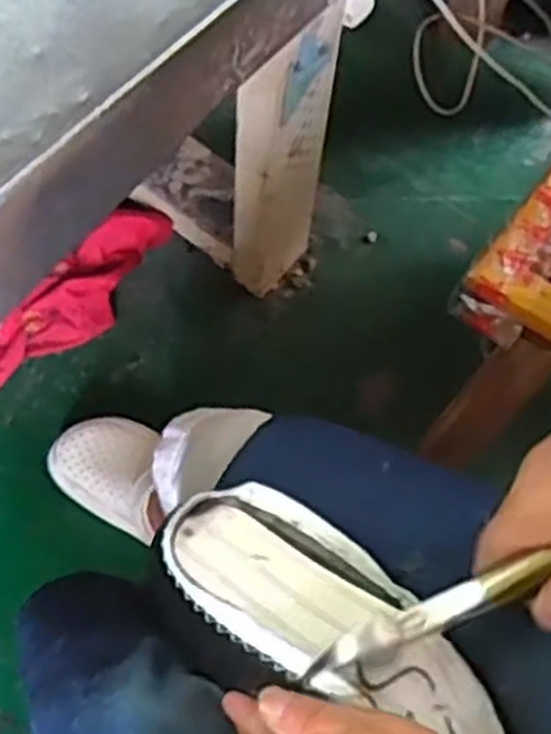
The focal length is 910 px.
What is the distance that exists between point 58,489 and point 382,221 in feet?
1.836

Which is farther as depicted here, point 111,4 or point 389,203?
point 389,203

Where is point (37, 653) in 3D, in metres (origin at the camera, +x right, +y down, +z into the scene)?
(-0.151, 0.182, 0.571)

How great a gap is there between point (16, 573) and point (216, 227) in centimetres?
46.5

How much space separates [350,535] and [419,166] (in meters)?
0.902

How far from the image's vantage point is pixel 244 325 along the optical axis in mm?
1165

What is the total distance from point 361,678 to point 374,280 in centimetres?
81.4

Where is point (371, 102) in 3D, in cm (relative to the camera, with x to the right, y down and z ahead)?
(15.1, -41.7, 146.1)

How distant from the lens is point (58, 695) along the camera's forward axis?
1.745 feet

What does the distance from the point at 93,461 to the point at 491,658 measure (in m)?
0.624

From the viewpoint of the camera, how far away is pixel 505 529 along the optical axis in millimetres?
408

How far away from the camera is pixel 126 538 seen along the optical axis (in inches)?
40.41

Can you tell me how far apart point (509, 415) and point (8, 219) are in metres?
0.509

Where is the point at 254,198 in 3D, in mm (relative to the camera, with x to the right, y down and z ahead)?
(-22, -175, 959)

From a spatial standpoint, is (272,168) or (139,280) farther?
(139,280)

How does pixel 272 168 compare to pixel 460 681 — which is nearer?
pixel 460 681

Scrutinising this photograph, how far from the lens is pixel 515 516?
40.2cm

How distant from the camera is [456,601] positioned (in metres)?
0.415

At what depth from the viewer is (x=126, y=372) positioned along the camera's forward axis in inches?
44.43

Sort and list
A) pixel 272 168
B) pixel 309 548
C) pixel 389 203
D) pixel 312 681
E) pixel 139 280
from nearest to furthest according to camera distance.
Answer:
pixel 312 681 < pixel 309 548 < pixel 272 168 < pixel 139 280 < pixel 389 203

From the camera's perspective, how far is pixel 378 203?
1273 millimetres

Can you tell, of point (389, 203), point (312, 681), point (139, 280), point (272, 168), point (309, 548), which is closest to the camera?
point (312, 681)

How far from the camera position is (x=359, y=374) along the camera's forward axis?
1.163 metres
